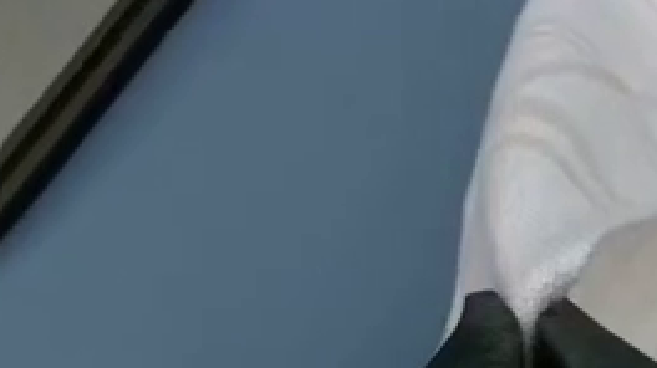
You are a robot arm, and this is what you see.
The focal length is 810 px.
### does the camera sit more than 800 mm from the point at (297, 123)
No

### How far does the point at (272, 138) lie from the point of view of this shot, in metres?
0.384 m

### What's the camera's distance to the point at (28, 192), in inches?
15.6 in

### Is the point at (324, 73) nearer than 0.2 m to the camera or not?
No

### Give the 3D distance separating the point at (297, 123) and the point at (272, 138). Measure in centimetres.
1.3 cm

